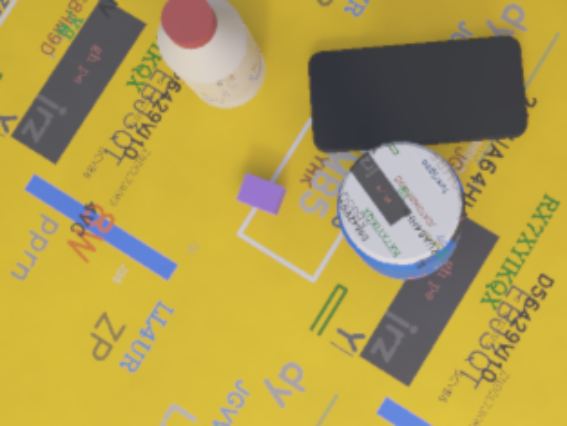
1. Tell me the distance from the viewpoint to the bottle at x=211, y=49. In m, please. Roughly is fine.
0.61
2. Checking: how far is pixel x=422, y=173 from the bottle at x=211, y=49? In m, please. Roughly is fine.
0.15
3. Report the depth value at pixel x=542, y=60. In m, please. Roughly is fine.
0.68
